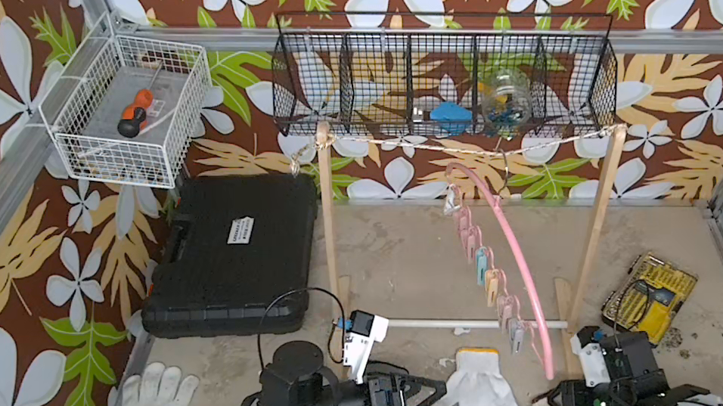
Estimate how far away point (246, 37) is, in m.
0.955
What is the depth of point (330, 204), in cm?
75.2
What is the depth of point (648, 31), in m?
0.957
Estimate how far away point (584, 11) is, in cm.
92.8
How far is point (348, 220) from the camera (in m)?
1.222
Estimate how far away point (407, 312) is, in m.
1.052
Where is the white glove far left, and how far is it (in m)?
(153, 401), 0.936 m
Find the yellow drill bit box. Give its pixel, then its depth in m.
(643, 302), 1.036 m
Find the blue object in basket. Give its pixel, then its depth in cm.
(451, 118), 96.0 cm
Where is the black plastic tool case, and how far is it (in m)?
(235, 261), 1.042 m
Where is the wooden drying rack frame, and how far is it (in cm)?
(573, 314), 96.9 cm
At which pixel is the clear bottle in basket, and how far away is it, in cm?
(510, 87), 93.9 cm
